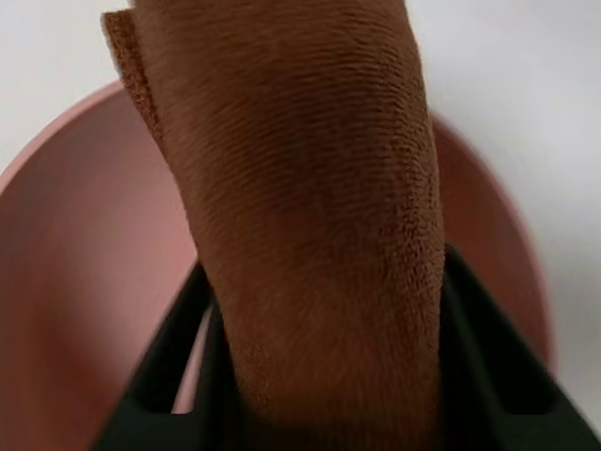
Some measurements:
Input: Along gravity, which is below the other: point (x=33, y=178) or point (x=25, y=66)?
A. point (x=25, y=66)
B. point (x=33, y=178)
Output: A.
